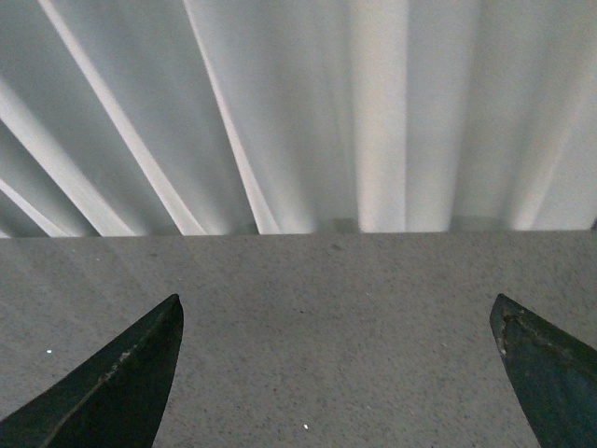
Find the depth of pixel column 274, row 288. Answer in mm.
501 mm
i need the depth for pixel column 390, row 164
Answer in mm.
434 mm
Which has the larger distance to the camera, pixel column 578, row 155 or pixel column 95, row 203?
pixel column 95, row 203
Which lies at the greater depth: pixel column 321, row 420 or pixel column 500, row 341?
pixel column 321, row 420
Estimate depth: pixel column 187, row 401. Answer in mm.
403 mm
